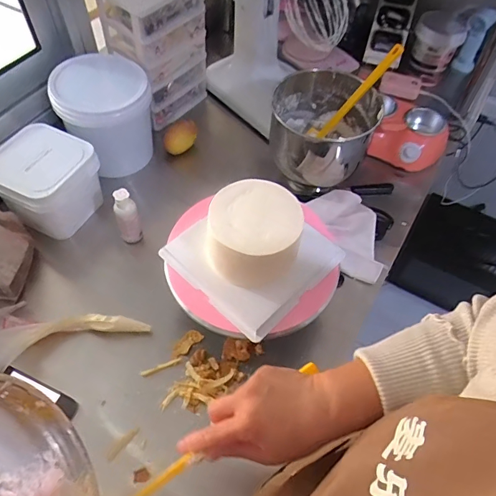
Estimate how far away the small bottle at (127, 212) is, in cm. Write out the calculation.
Edges: (119, 188), (135, 243)
True span ~ 11.2 cm
Span in pixels = sqrt((135 - 119)**2 + (243 - 188)**2) = 57 px
Focal length ~ 430 px
Depth = focal length * true span / span in pixels = 430 * 11.2 / 57 = 84.5 cm
